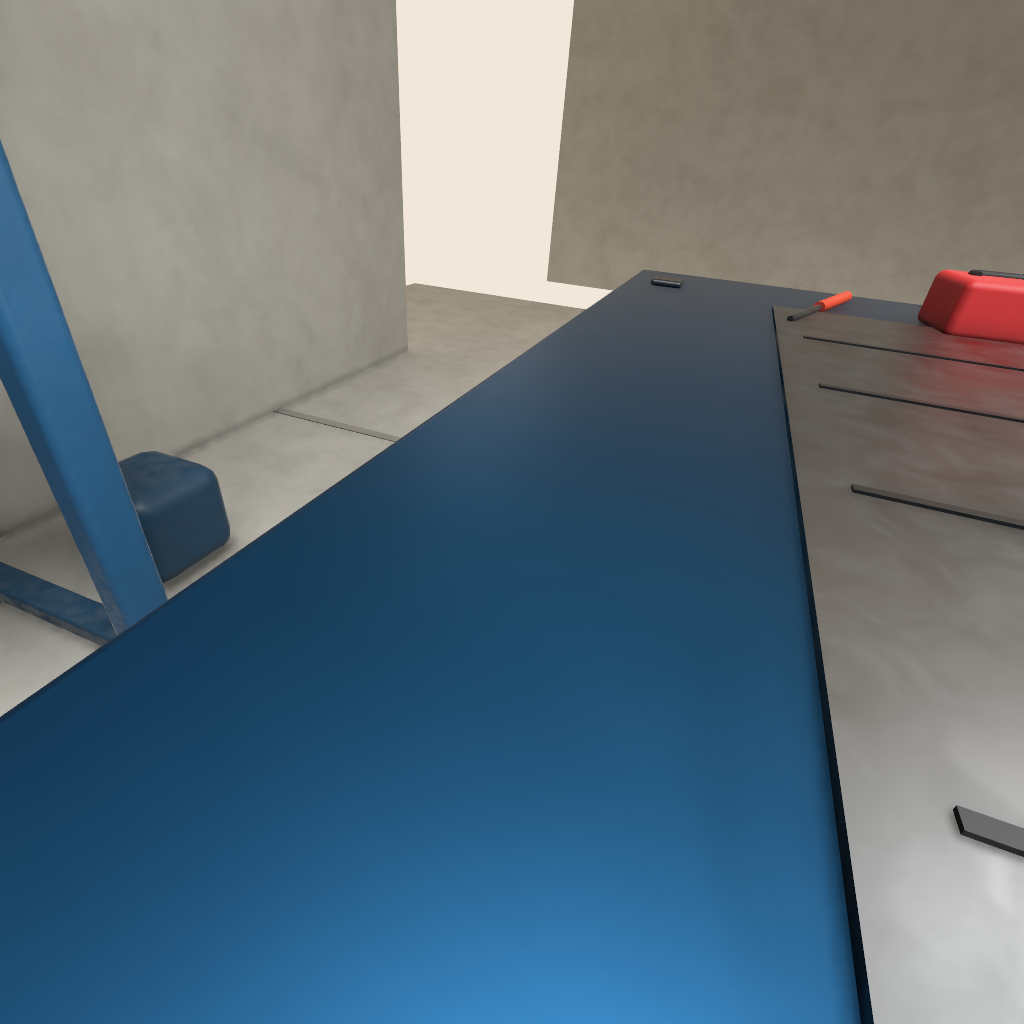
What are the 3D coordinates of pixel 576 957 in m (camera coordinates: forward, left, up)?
(0.165, -0.020, -0.137)

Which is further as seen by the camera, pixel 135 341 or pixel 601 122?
pixel 601 122

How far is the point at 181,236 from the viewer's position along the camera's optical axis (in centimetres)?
202.0

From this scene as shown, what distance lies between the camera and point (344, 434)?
2.525 m

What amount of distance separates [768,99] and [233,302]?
5349mm

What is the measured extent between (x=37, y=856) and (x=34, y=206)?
2.141m

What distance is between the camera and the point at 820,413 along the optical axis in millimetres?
569

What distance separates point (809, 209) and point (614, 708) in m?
6.539

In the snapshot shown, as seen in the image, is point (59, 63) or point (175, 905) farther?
point (59, 63)

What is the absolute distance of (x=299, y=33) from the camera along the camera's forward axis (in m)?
2.275

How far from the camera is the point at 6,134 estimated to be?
148.6 centimetres

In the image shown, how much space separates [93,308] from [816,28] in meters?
6.070

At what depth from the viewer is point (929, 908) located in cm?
17.6

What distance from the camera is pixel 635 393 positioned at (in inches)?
23.82

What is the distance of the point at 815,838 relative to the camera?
20.0 centimetres

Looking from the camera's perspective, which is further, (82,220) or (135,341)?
(135,341)

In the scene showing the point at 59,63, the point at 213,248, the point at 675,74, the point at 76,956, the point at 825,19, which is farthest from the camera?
the point at 675,74

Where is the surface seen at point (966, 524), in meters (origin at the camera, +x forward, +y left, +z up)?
(0.391, -0.332, -0.009)

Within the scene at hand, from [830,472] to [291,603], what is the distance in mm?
425

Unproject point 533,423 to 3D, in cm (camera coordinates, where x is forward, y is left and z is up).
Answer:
(51.2, -2.1, 8.5)

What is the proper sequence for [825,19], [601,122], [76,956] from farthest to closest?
[601,122], [825,19], [76,956]

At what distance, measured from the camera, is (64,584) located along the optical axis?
1556 mm

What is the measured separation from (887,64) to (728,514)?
6.466 m
